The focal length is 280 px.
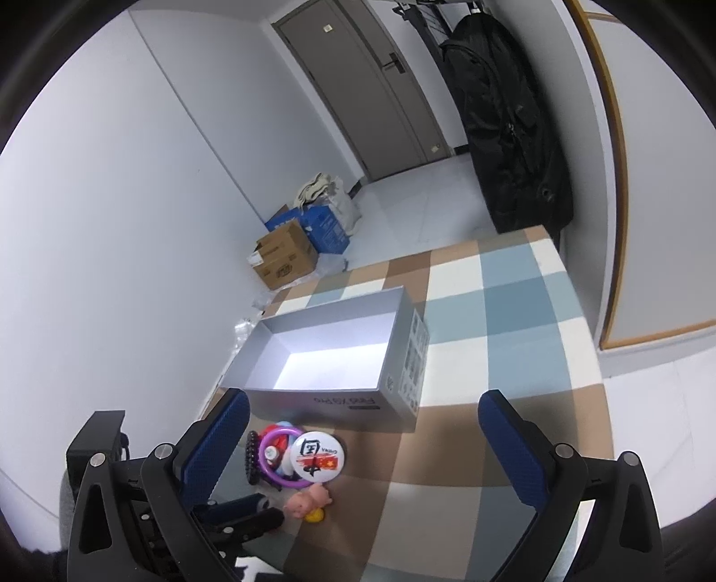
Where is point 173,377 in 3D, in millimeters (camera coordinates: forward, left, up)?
(874, 753, -261)

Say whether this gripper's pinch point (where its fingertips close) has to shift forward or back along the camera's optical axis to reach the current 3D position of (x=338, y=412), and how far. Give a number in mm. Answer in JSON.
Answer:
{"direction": "forward", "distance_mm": 64}

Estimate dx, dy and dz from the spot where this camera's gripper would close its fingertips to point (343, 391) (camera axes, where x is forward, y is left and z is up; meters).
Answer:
(0.039, 0.015, -0.014)

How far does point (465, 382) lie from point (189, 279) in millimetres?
1157

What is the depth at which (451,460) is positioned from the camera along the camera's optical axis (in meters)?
0.159

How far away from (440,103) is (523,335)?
239.3 centimetres

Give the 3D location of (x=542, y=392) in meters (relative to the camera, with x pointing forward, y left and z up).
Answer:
(0.158, -0.123, -0.057)

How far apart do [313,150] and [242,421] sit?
2.266 meters

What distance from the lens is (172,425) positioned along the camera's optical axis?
32.25 inches

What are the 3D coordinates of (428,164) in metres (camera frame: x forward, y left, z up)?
(2.197, -0.574, 1.323)

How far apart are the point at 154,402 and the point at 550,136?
1.346 metres

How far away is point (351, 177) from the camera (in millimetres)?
2387

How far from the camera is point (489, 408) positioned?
9.4 cm

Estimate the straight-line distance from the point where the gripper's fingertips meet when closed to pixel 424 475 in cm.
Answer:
8.9

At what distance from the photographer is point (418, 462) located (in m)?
0.170

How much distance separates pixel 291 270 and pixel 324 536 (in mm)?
1181

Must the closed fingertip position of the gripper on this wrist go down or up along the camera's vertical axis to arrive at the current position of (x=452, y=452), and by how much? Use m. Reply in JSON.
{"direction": "down", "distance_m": 0.059}

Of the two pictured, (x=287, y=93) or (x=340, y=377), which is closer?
(x=340, y=377)

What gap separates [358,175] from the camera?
2.458 meters

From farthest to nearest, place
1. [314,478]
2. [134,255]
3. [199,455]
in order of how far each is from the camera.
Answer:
[134,255] → [314,478] → [199,455]

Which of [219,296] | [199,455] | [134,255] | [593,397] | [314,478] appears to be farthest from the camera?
[219,296]

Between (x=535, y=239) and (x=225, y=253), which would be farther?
(x=225, y=253)

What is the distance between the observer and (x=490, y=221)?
3.657 feet

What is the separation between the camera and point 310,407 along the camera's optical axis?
0.202 metres

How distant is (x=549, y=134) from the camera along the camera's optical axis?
297 millimetres

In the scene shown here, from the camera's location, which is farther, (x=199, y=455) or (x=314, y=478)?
(x=314, y=478)

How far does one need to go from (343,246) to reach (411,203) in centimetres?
53.8
